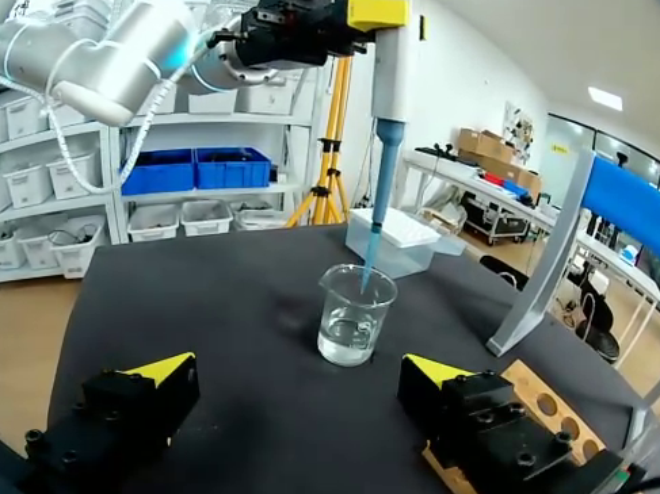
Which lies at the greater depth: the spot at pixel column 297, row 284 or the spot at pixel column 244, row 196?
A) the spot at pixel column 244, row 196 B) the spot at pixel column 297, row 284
A
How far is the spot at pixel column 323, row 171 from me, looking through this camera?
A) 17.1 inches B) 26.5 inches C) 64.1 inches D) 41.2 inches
C
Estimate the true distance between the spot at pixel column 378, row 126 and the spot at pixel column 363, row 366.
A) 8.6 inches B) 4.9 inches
A
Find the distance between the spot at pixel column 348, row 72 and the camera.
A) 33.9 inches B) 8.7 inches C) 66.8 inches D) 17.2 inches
C
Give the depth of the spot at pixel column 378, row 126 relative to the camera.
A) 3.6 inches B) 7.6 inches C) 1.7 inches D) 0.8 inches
B
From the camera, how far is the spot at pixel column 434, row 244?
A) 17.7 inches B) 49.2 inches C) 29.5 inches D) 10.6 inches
A
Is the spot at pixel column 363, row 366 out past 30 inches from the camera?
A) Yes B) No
B
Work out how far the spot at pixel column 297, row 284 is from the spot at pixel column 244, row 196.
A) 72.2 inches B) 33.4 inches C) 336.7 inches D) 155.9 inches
A
